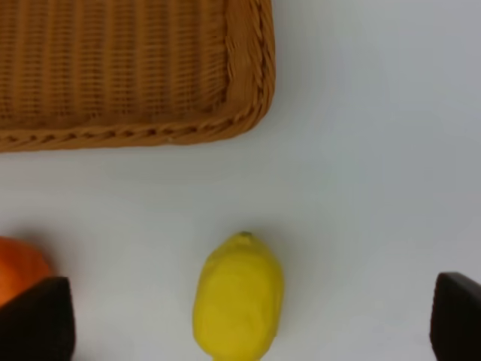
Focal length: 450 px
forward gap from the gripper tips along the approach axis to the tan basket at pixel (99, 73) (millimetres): 260
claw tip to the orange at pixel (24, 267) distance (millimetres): 241
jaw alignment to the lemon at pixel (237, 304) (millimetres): left: 5, then down: 101
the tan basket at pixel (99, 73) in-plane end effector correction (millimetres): left: 112, then up: 18
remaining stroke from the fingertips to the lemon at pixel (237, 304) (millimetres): 131
